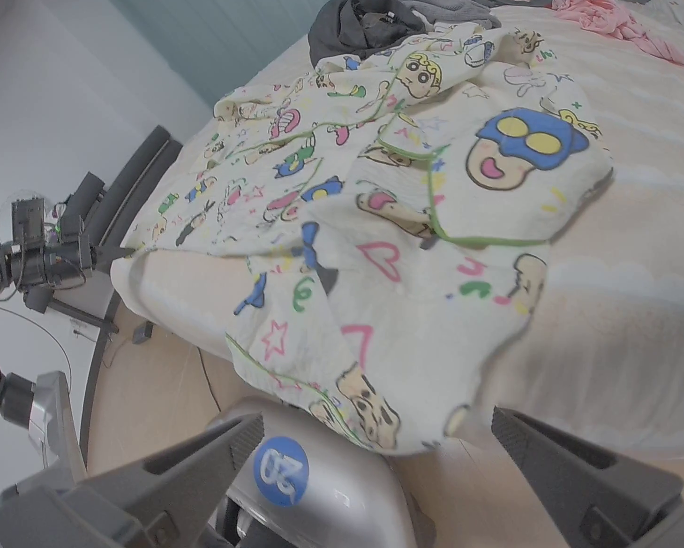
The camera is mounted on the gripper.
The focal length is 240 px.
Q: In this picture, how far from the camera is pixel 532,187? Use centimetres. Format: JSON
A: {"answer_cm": 8.2}
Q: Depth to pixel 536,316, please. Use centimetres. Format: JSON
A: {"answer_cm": 8.5}
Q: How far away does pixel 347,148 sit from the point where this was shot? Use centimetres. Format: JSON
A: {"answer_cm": 18.1}
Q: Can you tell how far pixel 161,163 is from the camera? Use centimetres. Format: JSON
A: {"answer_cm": 168.8}
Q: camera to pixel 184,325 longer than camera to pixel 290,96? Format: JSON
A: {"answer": false}
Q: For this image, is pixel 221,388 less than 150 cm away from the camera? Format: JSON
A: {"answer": true}
